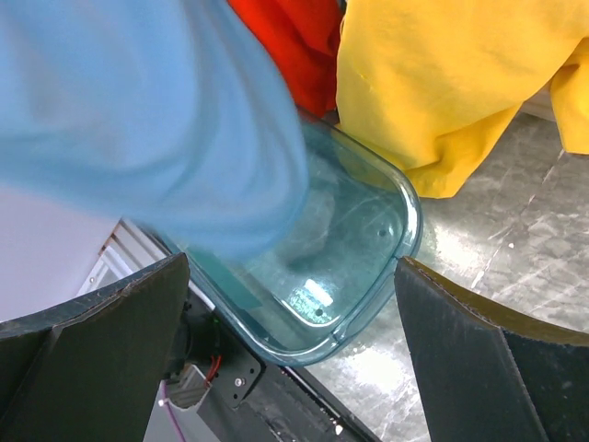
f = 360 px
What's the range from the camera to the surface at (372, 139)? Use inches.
14.7 in
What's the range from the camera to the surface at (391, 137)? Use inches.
13.7 in
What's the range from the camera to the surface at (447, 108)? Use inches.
12.9 in
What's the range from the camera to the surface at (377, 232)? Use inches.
17.8 in
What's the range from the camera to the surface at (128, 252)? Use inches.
25.0 in
